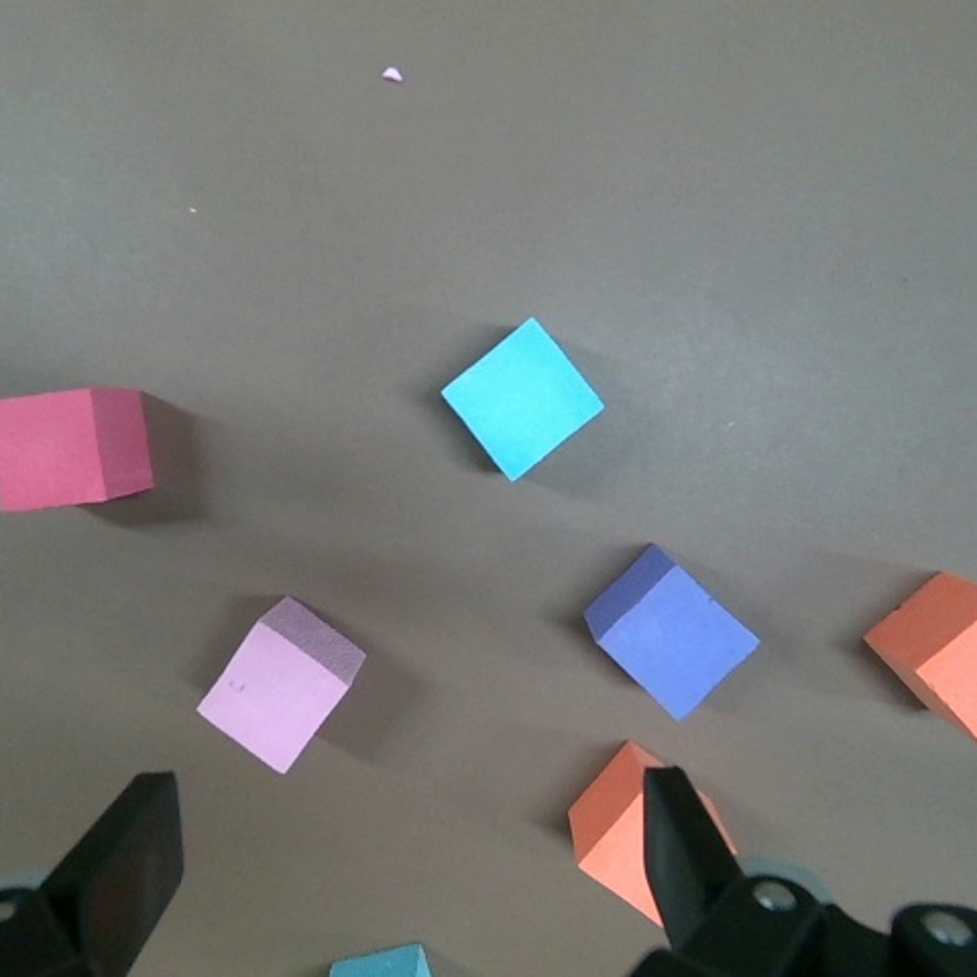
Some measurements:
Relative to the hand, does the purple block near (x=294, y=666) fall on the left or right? left
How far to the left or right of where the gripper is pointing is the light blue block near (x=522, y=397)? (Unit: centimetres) right by 4.2 cm
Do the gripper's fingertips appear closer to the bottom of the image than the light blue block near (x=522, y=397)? yes
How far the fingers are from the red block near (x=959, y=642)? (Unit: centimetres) about 35.0 cm
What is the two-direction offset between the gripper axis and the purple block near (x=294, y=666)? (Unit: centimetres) left by 7.7 cm, down by 6.1 cm
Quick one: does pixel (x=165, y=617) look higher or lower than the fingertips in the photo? higher
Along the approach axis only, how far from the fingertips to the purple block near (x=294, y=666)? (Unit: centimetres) about 24.7 cm
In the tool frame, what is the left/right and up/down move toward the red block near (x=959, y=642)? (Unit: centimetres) right by 26.4 cm, down by 4.3 cm
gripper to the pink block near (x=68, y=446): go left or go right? left
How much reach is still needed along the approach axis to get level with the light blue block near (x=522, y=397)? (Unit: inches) about 9.5 in
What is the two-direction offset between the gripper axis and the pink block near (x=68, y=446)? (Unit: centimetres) left by 19.3 cm, up by 5.4 cm
